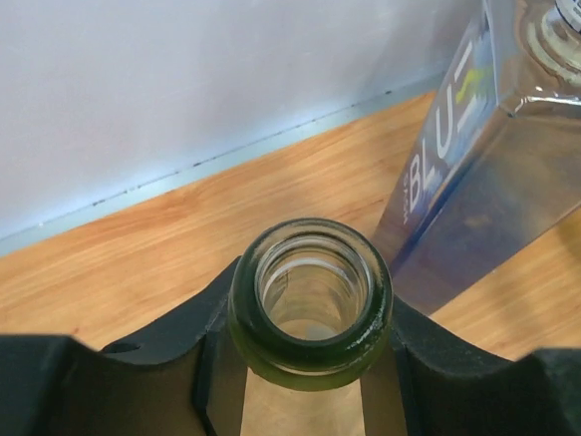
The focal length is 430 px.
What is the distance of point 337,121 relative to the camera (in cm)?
46.2

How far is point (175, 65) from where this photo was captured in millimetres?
333

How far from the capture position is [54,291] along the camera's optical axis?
38.2cm

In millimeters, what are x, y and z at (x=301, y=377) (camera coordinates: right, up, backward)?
(2, -32, -86)

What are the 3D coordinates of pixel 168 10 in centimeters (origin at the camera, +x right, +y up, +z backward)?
(-8.1, 13.9, -29.1)

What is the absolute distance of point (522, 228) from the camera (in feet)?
0.621

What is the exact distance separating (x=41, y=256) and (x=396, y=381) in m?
0.401

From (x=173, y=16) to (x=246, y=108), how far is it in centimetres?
12.6

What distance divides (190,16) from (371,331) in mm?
284

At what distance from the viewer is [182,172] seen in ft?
1.459

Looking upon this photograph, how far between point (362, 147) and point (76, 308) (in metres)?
0.308

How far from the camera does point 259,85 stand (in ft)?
1.286

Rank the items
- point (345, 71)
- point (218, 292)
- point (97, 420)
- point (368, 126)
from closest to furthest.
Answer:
point (97, 420) < point (218, 292) < point (345, 71) < point (368, 126)

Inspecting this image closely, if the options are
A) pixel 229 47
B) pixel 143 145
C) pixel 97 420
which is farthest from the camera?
pixel 143 145

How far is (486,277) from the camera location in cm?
38.5

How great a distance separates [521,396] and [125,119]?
369 millimetres

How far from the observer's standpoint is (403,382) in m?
0.071

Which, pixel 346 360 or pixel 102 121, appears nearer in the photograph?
pixel 346 360

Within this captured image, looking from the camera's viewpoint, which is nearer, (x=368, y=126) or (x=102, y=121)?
(x=102, y=121)

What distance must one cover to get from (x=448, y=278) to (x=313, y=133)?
24.4 centimetres

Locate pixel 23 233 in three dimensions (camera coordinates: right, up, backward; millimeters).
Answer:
(-248, -15, -408)

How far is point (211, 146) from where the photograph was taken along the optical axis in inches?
17.31

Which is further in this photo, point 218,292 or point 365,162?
point 365,162
